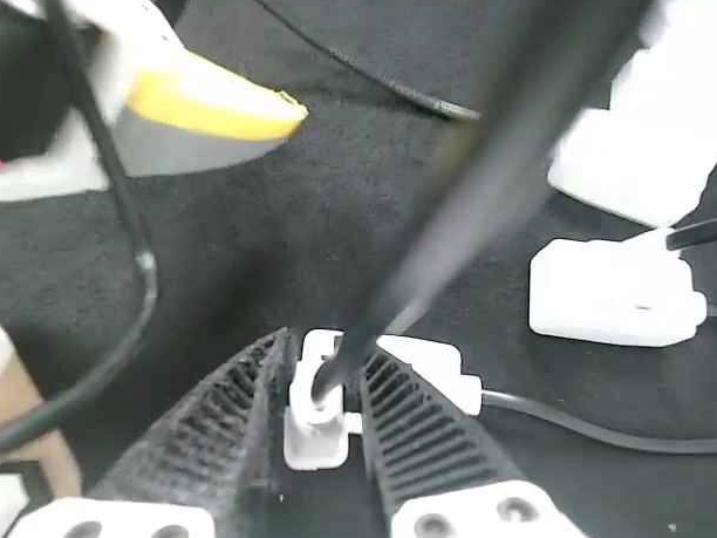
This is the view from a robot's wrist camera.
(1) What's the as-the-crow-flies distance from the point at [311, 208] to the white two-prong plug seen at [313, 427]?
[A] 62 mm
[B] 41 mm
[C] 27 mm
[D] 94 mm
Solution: D
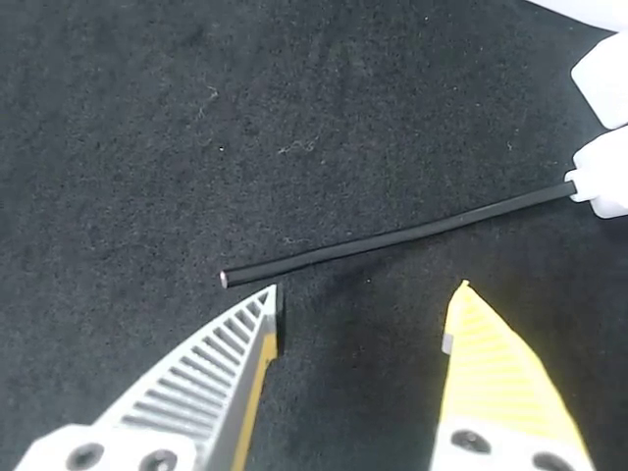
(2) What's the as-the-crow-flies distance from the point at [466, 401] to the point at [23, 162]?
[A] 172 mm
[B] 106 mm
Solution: A
